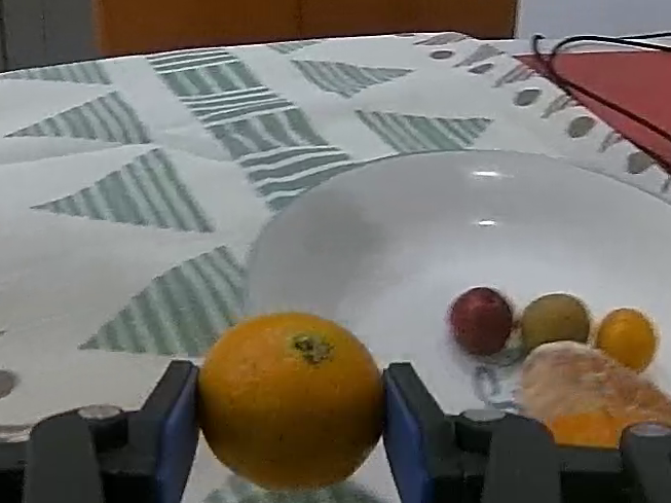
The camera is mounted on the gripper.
Check whether the width of the small red fruit at (x=483, y=318) is under 4.4 centimeters. (yes/no)
Answer: yes
